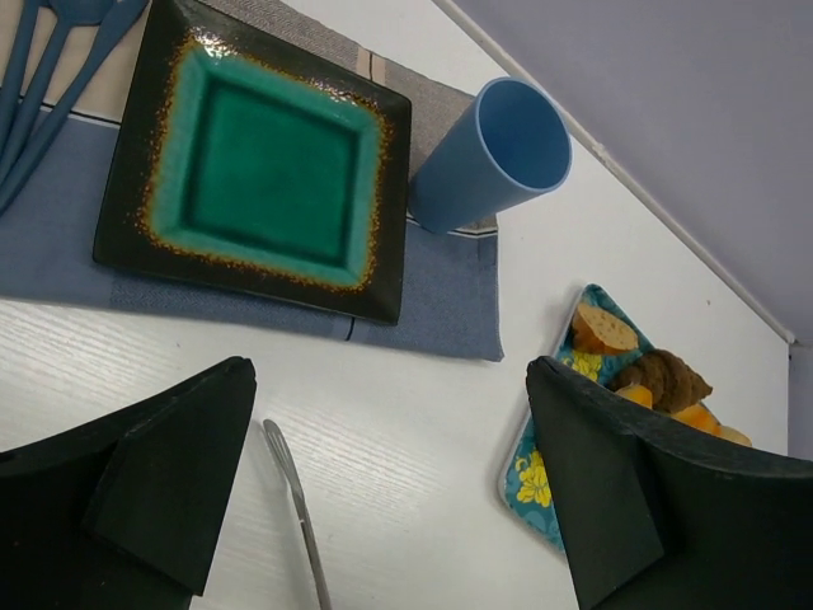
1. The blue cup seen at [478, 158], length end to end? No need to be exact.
At full length, the blue cup seen at [478, 158] measures close to 13 cm.
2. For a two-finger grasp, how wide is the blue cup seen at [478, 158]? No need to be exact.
Measured across, the blue cup seen at [478, 158] comes to 7 cm.
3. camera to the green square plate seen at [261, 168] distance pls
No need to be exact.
Relative to the camera, the green square plate seen at [261, 168] sits at a depth of 36 cm.
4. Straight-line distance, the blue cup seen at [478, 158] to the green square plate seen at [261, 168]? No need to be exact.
The blue cup seen at [478, 158] and the green square plate seen at [261, 168] sit about 16 cm from each other.
